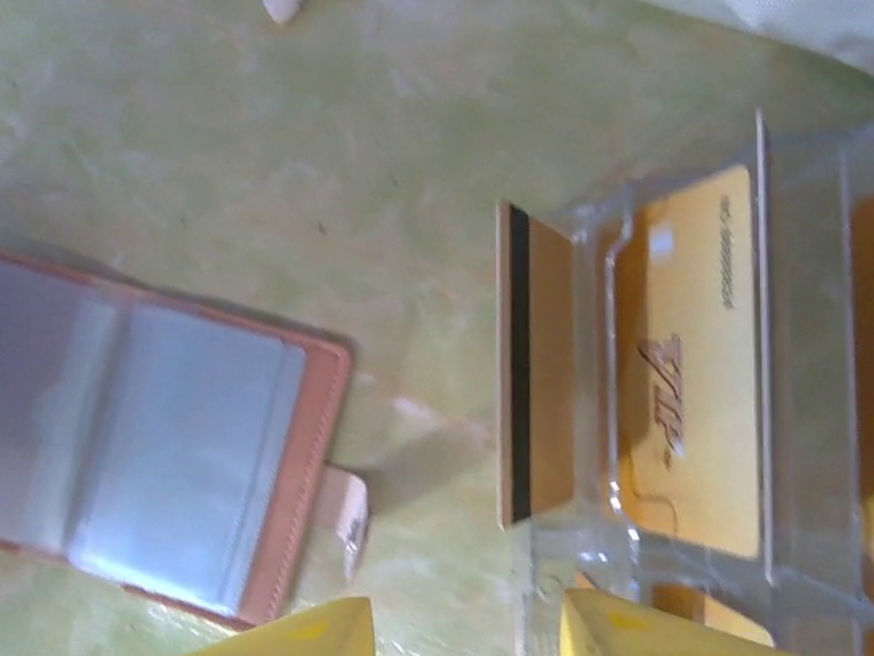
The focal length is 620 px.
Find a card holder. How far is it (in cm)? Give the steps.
Pixel: (139, 433)
Edge pixels: (76, 566), (152, 290)
Apparent span = √((152 - 76)² + (566 - 290)²) = 286 px
Actual span ≈ 10.4 cm
Distance from the camera = focal length × actual span / apparent span = 620 × 10.4 / 286 = 22.5 cm
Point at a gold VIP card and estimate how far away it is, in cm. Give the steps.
Pixel: (683, 269)
Edge pixels: (683, 190), (692, 541)
Apparent span = √((692 - 683)² + (541 - 190)²) = 351 px
Actual span ≈ 8.6 cm
Distance from the camera = focal length × actual span / apparent span = 620 × 8.6 / 351 = 15.2 cm
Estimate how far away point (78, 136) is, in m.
0.230
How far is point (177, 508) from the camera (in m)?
0.215
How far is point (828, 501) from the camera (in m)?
0.186
